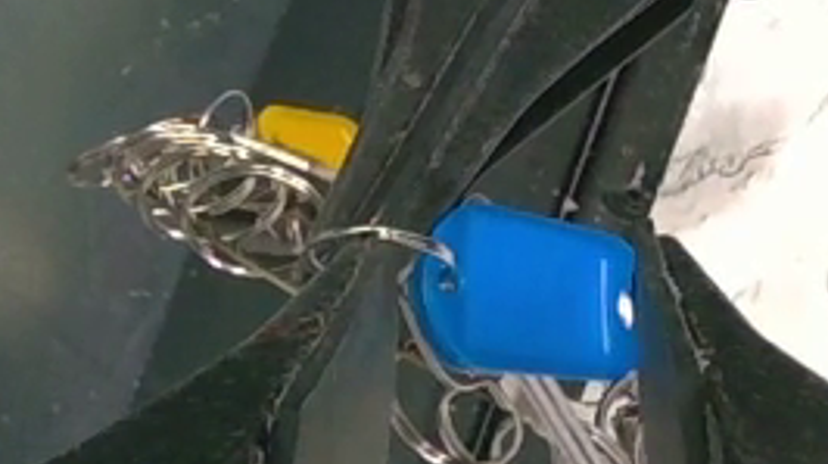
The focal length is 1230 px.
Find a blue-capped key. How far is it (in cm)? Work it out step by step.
Position in the image: (536, 297)
Opposite edges: (520, 375), (531, 213)
Size in pixels = sqrt((531 - 520)**2 + (375 - 213)**2) = 162 px
Physical size ~ 2.2 cm
Depth = focal length * physical size / size in pixels = 1230 * 2.2 / 162 = 16.7 cm
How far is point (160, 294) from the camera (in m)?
0.444
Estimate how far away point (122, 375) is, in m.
0.441
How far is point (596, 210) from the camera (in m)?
0.422
